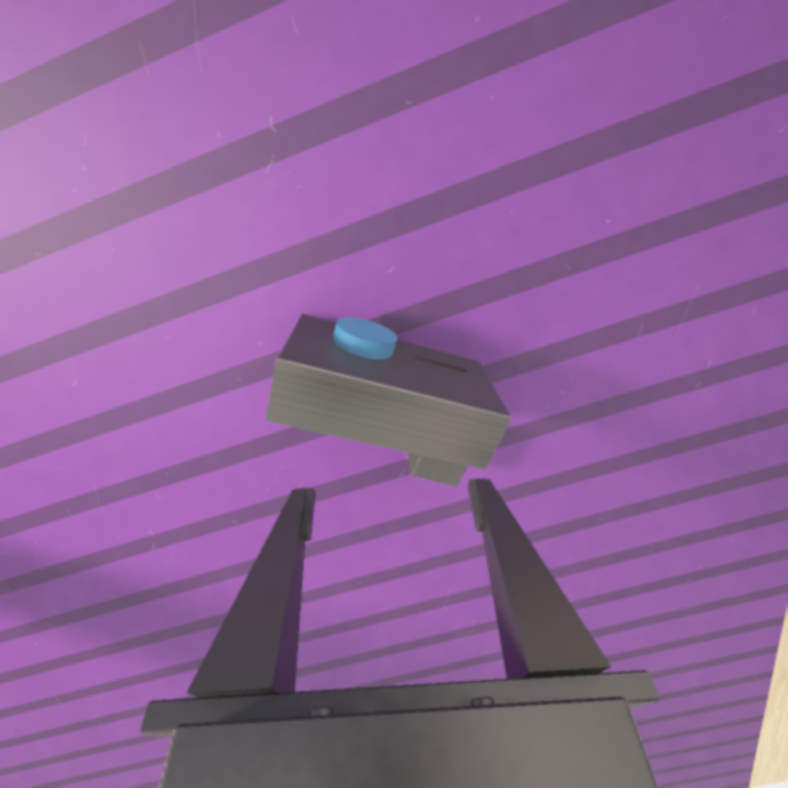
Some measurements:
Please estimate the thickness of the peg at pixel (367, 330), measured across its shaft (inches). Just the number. 1.2
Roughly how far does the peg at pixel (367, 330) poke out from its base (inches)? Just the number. 0.3
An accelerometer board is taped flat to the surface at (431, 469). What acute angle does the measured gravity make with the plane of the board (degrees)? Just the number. 90
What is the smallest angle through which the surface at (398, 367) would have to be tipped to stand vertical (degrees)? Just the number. 0
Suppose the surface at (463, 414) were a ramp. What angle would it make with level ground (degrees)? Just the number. 1
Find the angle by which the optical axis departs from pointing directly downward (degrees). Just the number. 28
